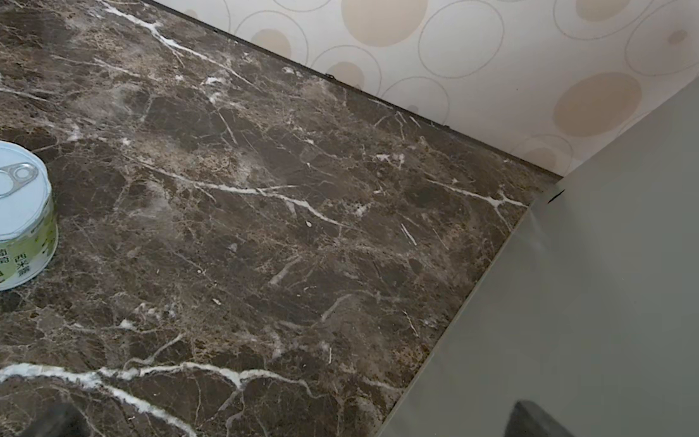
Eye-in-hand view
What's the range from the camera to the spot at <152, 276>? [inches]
12.7
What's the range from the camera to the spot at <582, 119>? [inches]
26.0
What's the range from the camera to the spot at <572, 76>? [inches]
23.8
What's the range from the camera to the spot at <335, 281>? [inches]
15.9
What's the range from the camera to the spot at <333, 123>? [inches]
20.3
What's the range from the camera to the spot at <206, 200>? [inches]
14.9
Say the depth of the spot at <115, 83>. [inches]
15.5
